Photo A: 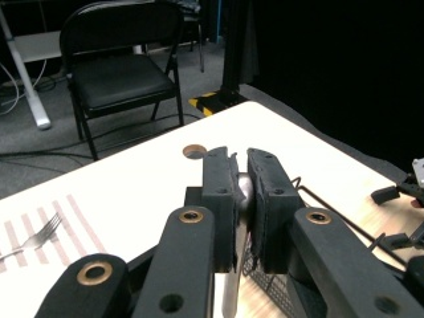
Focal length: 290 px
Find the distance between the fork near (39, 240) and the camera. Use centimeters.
41
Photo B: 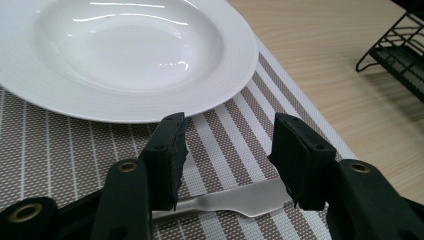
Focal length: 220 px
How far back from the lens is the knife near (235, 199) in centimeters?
14
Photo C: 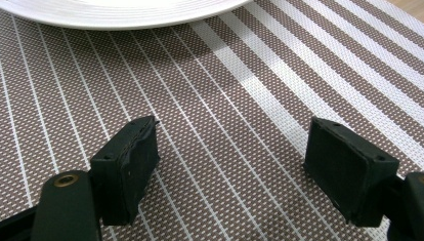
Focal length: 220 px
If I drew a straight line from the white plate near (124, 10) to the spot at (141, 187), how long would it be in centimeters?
9
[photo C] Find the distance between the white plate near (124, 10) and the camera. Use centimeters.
12
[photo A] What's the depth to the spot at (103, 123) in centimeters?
174
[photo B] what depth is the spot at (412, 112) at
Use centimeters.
25
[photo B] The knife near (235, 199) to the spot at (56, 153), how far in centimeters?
12
